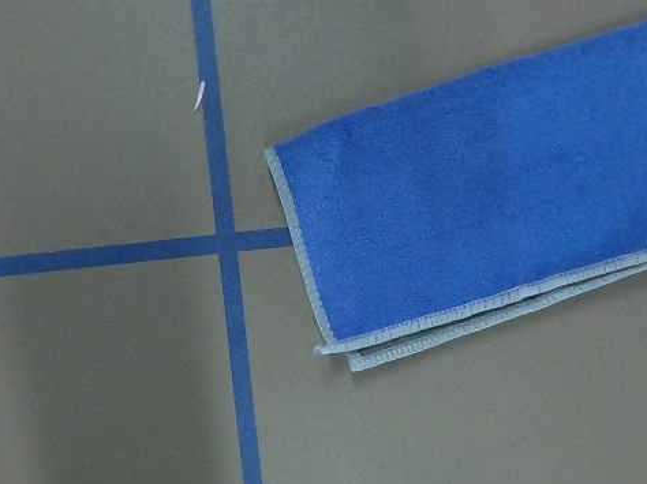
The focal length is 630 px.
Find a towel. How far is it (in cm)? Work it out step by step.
Pixel: (460, 205)
Endpoints: (495, 65), (571, 295)
Size in pixels = sqrt((571 - 495)**2 + (295 - 65)**2) = 242 px
Actual size ~ 12.0 cm
Depth = focal length * actual size / size in pixels = 630 * 12.0 / 242 = 31.2 cm
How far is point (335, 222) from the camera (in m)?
0.316
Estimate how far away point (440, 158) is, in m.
0.312
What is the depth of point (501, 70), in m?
0.308
